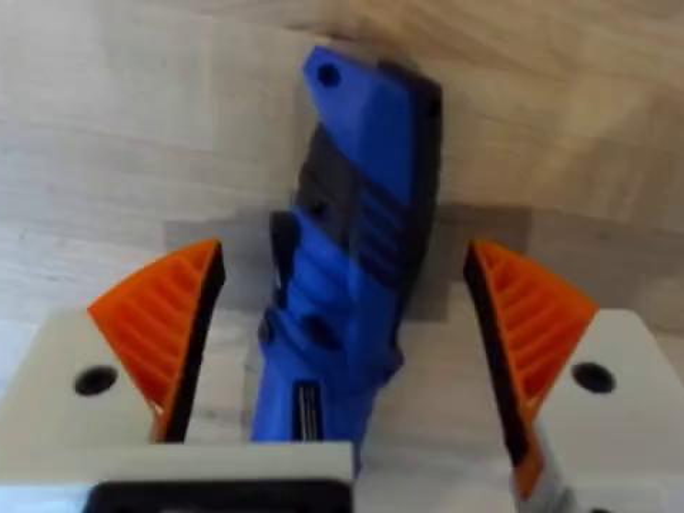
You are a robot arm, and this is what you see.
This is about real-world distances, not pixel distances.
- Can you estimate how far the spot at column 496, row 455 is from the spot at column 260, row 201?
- Roughly 170 millimeters
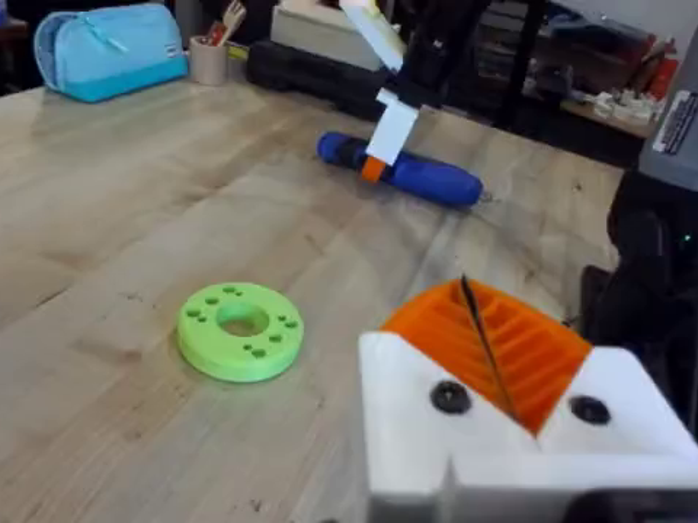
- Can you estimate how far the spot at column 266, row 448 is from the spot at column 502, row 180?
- Roughly 515 millimeters
